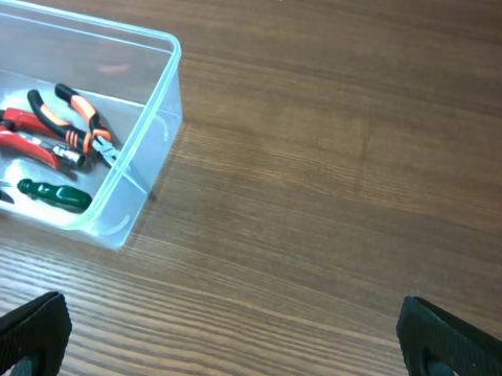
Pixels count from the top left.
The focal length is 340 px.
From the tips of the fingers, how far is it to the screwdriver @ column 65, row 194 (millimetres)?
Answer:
269 millimeters
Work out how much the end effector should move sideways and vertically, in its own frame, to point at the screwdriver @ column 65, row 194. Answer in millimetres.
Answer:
left 157 millimeters, down 66 millimeters
